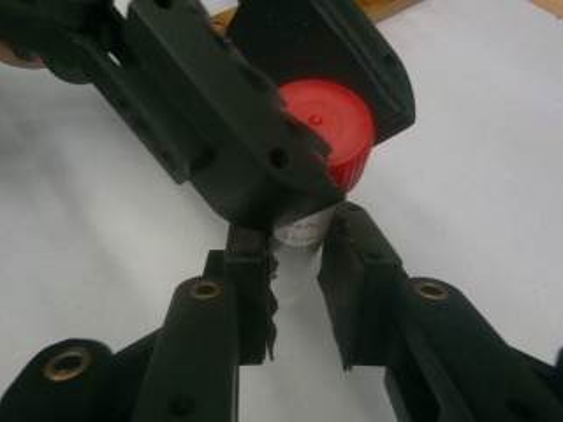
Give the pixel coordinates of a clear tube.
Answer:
(303, 234)

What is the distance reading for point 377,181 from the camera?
0.24 metres

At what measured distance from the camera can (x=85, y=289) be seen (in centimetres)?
19.5

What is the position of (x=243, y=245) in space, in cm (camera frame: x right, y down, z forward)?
(-0.8, 0.8, 8.4)

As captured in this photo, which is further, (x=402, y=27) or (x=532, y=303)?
(x=402, y=27)

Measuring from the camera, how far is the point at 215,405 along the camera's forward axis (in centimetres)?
4.7

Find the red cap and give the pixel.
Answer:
[333,122]

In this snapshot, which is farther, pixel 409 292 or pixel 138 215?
pixel 138 215

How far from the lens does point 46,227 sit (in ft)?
0.69

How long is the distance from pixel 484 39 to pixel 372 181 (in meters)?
0.18

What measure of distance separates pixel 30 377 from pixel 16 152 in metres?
0.23

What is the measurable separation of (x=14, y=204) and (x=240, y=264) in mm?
205

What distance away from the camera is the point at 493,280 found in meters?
0.22

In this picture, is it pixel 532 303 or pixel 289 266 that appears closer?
pixel 289 266

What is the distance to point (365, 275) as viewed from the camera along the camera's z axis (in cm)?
7.6

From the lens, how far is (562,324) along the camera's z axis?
0.21m

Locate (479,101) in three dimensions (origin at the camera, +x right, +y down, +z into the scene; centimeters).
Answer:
(14.4, -8.0, 28.6)

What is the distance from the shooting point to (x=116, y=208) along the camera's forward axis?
22.0 cm
